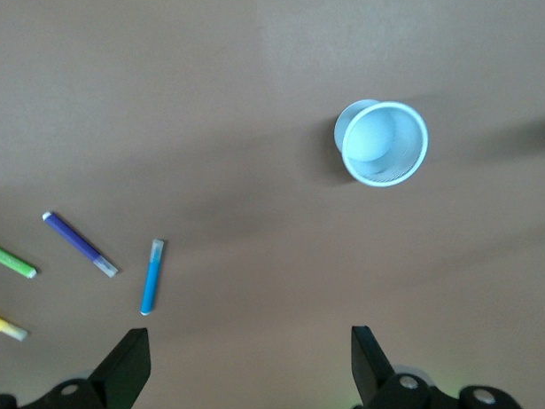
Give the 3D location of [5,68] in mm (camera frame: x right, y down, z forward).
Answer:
(-345, -175, 442)

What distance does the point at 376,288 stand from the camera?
1.729 ft

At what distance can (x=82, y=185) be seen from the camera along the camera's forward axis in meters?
0.491

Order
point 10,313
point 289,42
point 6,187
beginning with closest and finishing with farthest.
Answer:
point 289,42
point 6,187
point 10,313

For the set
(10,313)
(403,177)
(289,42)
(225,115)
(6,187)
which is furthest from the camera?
(10,313)

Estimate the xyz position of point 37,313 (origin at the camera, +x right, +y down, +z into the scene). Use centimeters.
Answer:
(-39.4, 18.3, 56.9)

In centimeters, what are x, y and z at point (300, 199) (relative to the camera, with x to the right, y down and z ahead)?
(4.0, -0.7, 48.5)

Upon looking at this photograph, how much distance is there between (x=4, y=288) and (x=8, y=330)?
0.077m

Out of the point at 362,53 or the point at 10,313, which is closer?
the point at 362,53

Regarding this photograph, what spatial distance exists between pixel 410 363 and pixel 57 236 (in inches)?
23.84

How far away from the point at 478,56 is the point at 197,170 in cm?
38.5

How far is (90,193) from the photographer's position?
0.495m

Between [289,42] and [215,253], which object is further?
[215,253]

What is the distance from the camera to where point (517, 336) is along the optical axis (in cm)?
54.6

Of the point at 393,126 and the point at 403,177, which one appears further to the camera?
the point at 393,126

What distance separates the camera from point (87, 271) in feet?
1.765

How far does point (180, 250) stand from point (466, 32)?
1.561 feet

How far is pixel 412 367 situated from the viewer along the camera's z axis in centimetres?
57.5

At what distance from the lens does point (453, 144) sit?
1.480ft

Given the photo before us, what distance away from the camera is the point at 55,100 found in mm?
453

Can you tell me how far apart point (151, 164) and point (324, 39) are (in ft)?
0.916

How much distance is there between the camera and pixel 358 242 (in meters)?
0.503

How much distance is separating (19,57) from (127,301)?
0.374 meters
